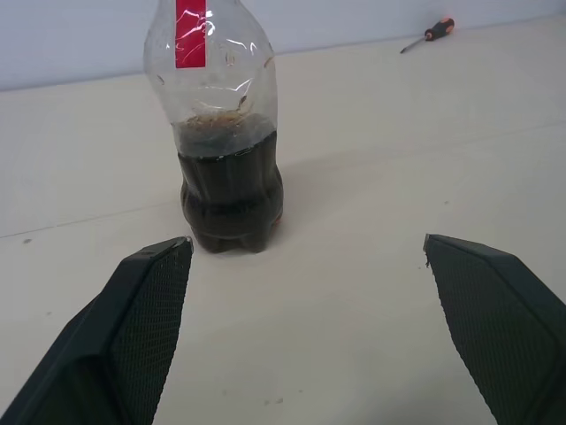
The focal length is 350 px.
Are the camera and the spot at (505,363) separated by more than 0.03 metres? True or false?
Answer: True.
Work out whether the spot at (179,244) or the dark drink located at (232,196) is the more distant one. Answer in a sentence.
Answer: The dark drink located at (232,196) is deeper.
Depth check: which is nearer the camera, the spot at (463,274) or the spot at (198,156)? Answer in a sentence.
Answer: The spot at (463,274) sits closer.
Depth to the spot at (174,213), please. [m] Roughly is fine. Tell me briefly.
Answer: 0.24 metres from the camera.
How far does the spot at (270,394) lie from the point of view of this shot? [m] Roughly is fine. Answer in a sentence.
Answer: It's roughly 0.14 metres from the lens.
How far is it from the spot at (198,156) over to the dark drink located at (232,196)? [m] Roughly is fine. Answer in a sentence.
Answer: It comes to 0.03 metres.
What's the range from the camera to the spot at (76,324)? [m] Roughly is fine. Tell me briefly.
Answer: About 0.06 metres.
